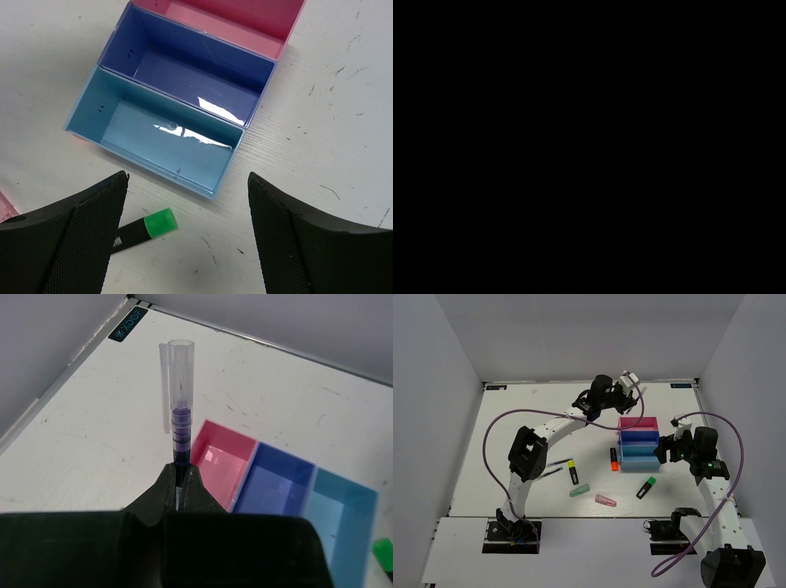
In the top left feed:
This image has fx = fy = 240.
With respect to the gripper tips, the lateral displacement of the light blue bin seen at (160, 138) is 41 millimetres left.
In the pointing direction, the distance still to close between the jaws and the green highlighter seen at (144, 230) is 24 millimetres.
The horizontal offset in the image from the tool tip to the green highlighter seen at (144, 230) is 55 millimetres left.
